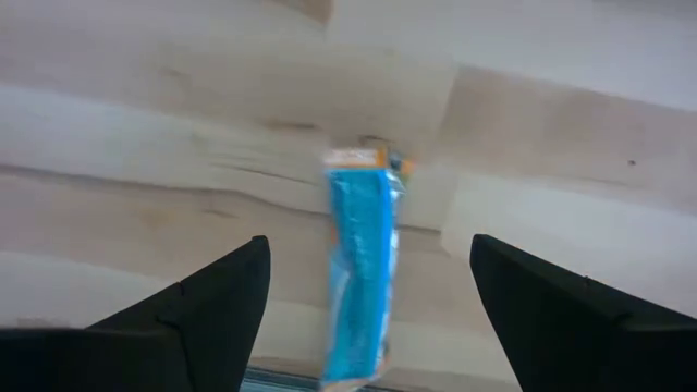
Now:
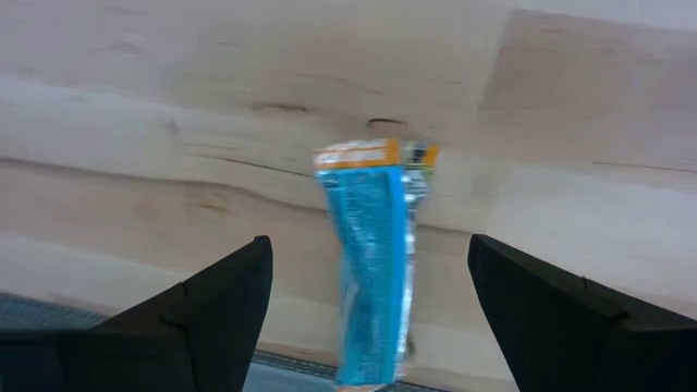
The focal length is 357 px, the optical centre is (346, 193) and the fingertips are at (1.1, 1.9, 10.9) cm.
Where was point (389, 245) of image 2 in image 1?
[378, 238]
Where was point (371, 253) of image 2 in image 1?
[363, 246]
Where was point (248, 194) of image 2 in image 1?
[255, 200]
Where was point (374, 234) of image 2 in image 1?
[366, 228]
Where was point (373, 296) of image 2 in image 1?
[362, 287]
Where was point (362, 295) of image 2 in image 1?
[352, 285]
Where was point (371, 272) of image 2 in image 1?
[363, 265]
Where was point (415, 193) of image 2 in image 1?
[399, 191]
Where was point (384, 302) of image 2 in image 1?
[372, 292]
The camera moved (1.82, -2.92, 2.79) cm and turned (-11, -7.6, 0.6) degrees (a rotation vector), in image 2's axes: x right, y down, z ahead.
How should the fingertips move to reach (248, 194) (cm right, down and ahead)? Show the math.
In image 1: (255, 200)
Lens distortion: small
Corrected for the turn = (255, 200) rotated by (11, 7.6, -0.6) degrees = (303, 132)
Parallax in y = 132 - 194 = -62 px
Pixels from centre = 132 - 193 = -61 px
Depth = (focal length * move down - pixels from centre * move ahead) / parallax = (357 * (-2.92) - (-61) * 2.79) / (-62) = (-1042.44 - (-170.19)) / (-62) = -872.25 / (-62) = 14.1 cm
Right of the camera = (x - centre x) * depth / focal length = (248 - 346) * 14.1 / 357 = -3.9 cm
Down from the camera = (y - centre y) * depth / focal length = (194 - 193) * 14.1 / 357 = 0.0 cm
From the fingertips = (right, down, depth) - fingertips = (-3.9, 0.0, 14.1) - (1.1, 1.9, 10.9) = (-5.0, -1.9, 3.2) cm
Between the fingers? no
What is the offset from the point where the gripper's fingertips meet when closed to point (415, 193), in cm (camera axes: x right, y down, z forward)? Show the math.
In image 1: (399, 191)
Lens distortion: small
Corrected for the turn = (399, 191) rotated by (11, 7.6, -0.6) degrees = (450, 119)
Parallax in y = 119 - 193 = -74 px
Pixels from centre = 119 - 193 = -74 px
Depth = (focal length * move down - pixels from centre * move ahead) / parallax = (357 * (-2.92) - (-74) * 2.79) / (-74) = (-1042.44 - (-206.46)) / (-74) = -835.98 / (-74) = 11.3 cm
Right of the camera = (x - centre x) * depth / focal length = (415 - 346) * 11.3 / 357 = 2.2 cm
Down from the camera = (y - centre y) * depth / focal length = (193 - 193) * 11.3 / 357 = 0.0 cm
From the fingertips = (right, down, depth) - fingertips = (2.2, 0.0, 11.3) - (1.1, 1.9, 10.9) = (1.1, -1.9, 0.4) cm
Between the fingers? maybe
